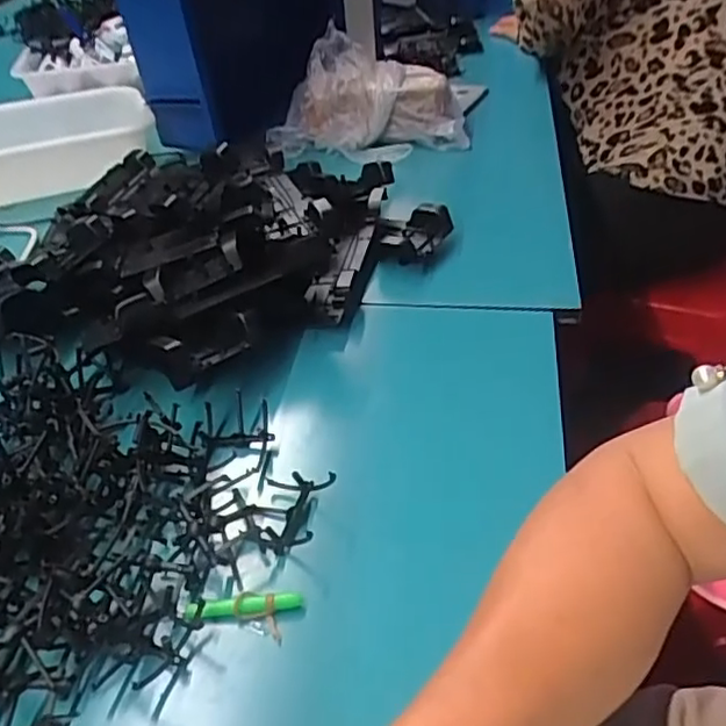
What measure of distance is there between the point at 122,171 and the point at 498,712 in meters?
0.588

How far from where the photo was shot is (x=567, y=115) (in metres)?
1.224

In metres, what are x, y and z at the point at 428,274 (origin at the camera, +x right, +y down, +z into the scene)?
(0.058, -0.079, 0.643)

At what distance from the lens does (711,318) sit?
3.715 feet

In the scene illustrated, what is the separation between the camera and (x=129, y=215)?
1.992ft

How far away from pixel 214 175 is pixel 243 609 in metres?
0.370

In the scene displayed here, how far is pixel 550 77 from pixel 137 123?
706mm

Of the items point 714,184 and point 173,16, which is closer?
point 173,16

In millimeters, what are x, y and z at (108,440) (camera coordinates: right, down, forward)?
(-159, 49, 450)

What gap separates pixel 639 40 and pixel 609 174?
8.80 inches

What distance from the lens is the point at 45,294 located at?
544mm

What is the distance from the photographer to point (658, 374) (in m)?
1.127

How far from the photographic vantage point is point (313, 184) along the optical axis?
693 millimetres

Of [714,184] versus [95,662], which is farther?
[714,184]

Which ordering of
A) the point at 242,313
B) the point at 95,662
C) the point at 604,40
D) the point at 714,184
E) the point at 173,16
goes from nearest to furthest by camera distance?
the point at 95,662 < the point at 242,313 < the point at 173,16 < the point at 714,184 < the point at 604,40

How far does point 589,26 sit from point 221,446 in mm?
956

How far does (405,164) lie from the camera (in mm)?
874

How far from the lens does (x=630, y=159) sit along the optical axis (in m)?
1.052

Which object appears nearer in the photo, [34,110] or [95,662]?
[95,662]

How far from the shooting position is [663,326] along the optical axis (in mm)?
1124

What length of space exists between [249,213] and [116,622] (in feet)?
1.008

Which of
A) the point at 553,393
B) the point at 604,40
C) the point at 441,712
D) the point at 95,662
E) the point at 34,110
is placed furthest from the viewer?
the point at 604,40

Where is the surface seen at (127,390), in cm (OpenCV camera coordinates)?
(-17.6, 2.1, 53.7)
